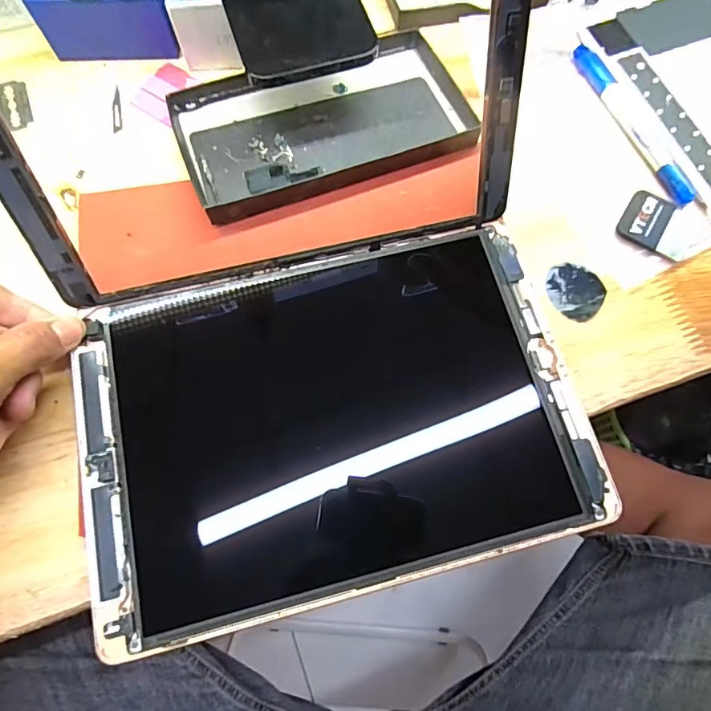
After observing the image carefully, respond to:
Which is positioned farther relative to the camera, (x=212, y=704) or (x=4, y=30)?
(x=212, y=704)

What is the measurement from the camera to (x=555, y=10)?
0.34 meters

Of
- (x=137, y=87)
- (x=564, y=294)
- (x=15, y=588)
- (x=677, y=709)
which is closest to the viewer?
(x=15, y=588)

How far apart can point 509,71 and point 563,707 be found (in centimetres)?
44.7

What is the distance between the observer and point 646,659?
0.38 meters

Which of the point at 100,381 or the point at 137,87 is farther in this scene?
the point at 137,87

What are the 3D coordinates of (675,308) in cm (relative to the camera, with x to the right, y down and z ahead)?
(18.8, -2.8, 28.6)

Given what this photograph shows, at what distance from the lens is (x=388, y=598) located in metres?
0.87

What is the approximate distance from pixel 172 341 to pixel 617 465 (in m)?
0.52

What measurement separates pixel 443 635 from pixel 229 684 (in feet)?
1.88

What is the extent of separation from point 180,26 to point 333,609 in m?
0.86

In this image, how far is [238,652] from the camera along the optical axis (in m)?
0.81

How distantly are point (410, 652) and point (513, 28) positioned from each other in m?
0.93

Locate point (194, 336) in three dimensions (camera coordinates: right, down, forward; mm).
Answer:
(-198, -23, 599)

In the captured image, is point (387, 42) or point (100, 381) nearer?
point (100, 381)

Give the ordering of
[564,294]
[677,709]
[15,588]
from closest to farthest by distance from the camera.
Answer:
1. [15,588]
2. [564,294]
3. [677,709]

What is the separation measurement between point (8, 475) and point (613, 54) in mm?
449

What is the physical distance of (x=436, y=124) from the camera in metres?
0.30

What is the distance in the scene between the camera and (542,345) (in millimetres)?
267

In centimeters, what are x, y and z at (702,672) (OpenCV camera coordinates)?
(25.8, 23.6, 36.2)

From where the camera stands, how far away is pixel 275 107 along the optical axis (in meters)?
0.31

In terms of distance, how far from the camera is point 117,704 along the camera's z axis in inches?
13.56

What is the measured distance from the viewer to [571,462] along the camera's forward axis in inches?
9.68
